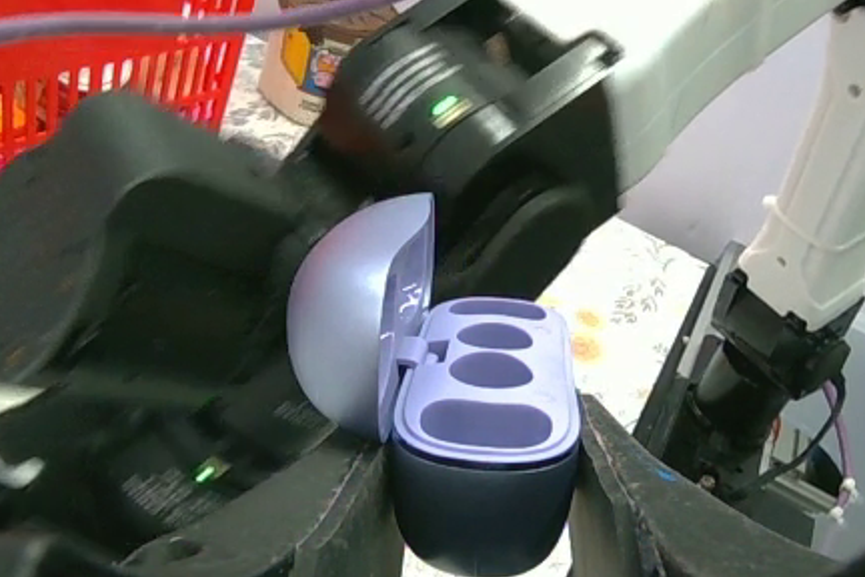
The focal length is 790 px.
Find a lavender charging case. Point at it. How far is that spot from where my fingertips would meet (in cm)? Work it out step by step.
Where the fingertips would meet: pixel (487, 407), depth ≈ 14.9 cm
Lavender charging case: pixel (463, 385), depth ≈ 11.8 cm
Ahead = object depth - fingertip depth = 11.8 - 14.9 = -3.1 cm
Right of the fingertips ≈ -0.3 cm
Down from the fingertips ≈ -0.7 cm
Distance = √(ahead² + right² + down²) = √((-3.1)² + (-0.3)² + (-0.7)²) = 3.2 cm
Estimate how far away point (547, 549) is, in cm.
11.4
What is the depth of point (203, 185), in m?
0.168
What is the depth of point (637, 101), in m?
0.217
